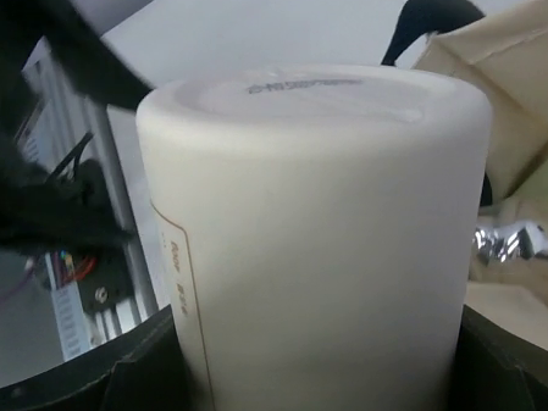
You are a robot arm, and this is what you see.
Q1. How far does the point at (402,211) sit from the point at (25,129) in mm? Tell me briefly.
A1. My estimate is 297 millimetres.

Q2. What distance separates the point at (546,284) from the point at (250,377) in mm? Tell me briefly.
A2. Approximately 256 millimetres.

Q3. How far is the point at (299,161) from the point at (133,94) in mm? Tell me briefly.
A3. Around 283 millimetres.

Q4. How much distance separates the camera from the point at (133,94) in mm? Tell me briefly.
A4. Its depth is about 327 millimetres.

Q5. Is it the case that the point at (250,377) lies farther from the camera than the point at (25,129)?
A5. No

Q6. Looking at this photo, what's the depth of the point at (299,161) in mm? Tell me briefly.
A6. 68 millimetres, roughly.

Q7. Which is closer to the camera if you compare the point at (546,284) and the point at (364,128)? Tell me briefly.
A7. The point at (364,128) is the nearer one.

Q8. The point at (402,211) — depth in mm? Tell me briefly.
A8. About 74 millimetres from the camera.

